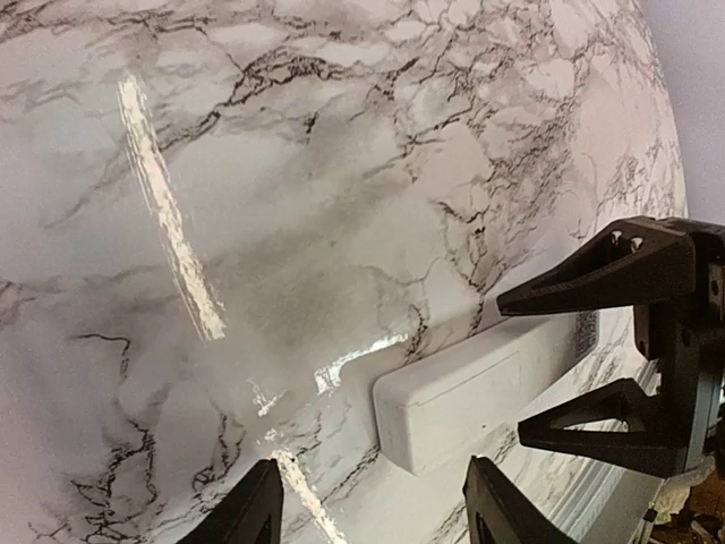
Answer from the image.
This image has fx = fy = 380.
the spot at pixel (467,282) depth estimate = 6 in
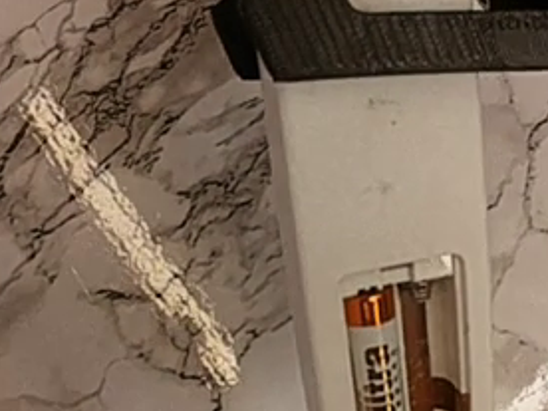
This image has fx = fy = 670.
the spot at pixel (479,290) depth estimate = 5 in
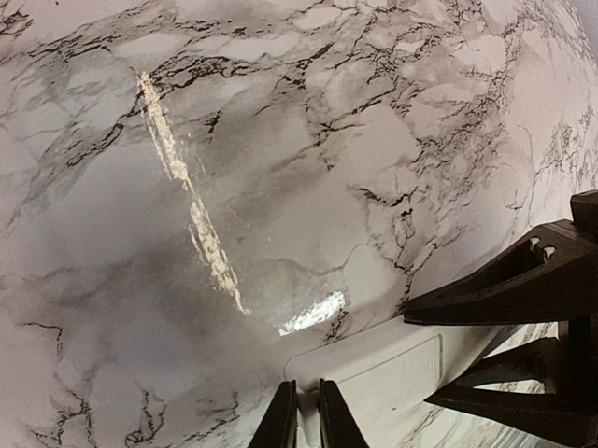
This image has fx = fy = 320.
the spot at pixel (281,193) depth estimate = 4 in
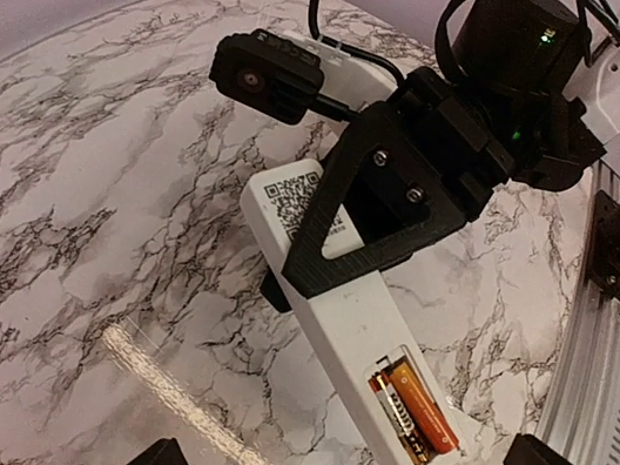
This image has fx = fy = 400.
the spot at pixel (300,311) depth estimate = 6 in
